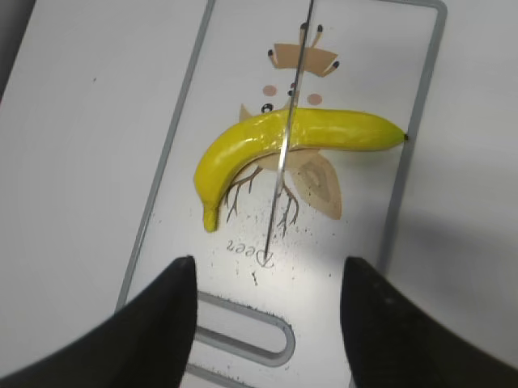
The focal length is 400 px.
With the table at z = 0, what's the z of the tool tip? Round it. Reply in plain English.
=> The drop is 9 inches.
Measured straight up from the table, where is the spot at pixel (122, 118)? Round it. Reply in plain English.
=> It's 0 inches up.
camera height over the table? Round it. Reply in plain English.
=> It's 14 inches up.
